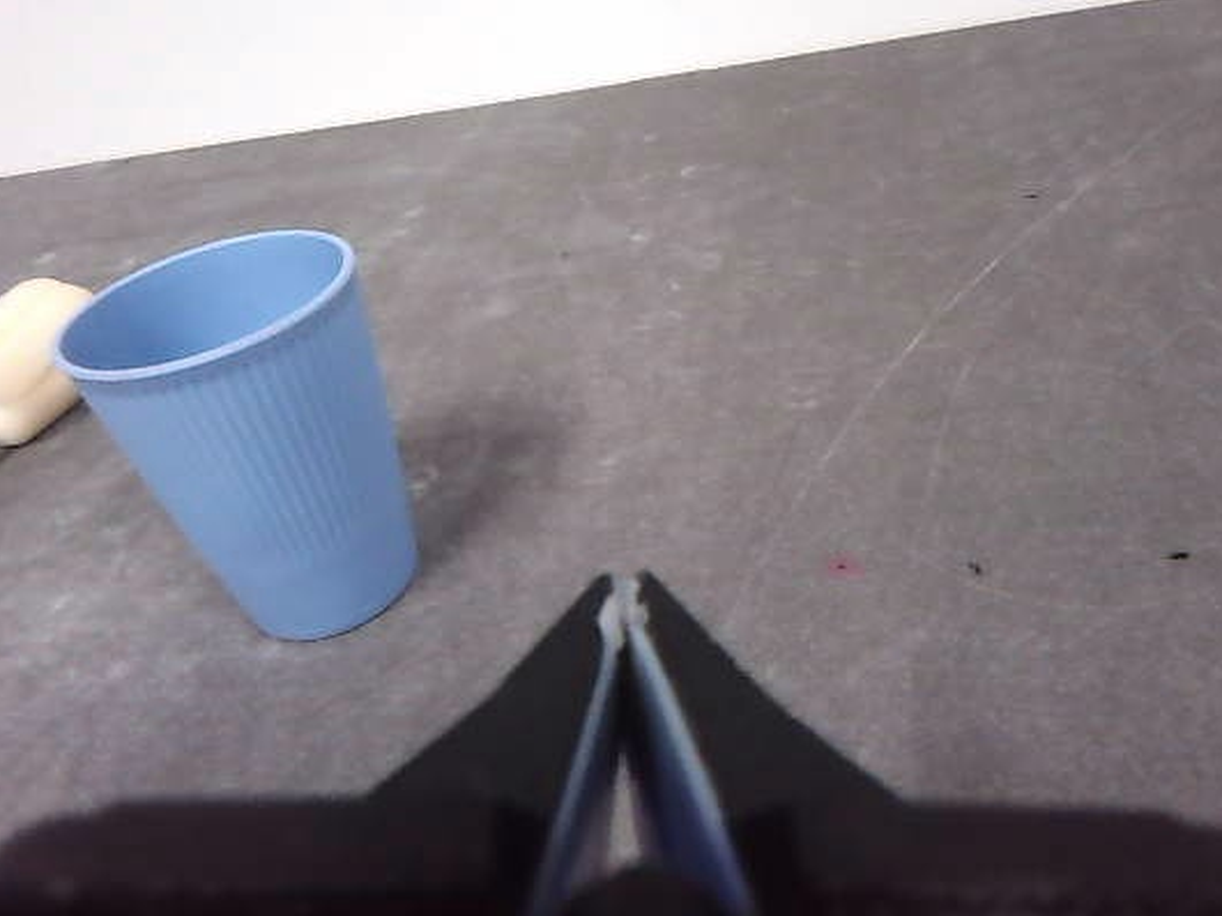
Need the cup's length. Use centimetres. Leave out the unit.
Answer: 12.1
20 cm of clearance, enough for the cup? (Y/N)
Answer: Y.
